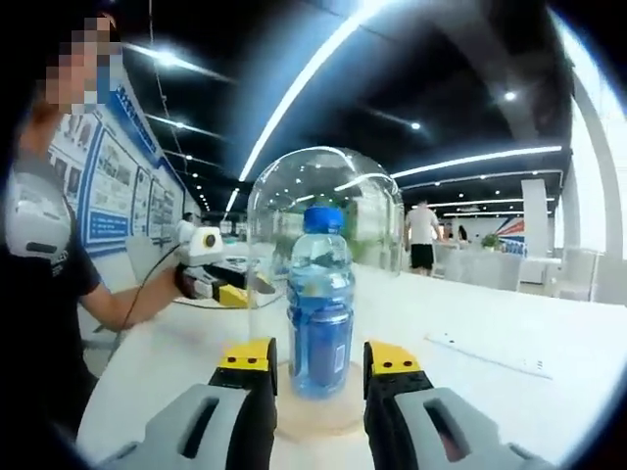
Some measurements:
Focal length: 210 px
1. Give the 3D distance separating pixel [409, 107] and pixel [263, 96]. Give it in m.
2.074 m
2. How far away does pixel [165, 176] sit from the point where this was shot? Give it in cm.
334.8 cm
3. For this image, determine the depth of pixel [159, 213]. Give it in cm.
320.7 cm
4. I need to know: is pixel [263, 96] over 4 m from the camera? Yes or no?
no
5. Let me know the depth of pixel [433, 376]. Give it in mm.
221 mm
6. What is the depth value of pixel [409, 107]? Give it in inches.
90.4 in
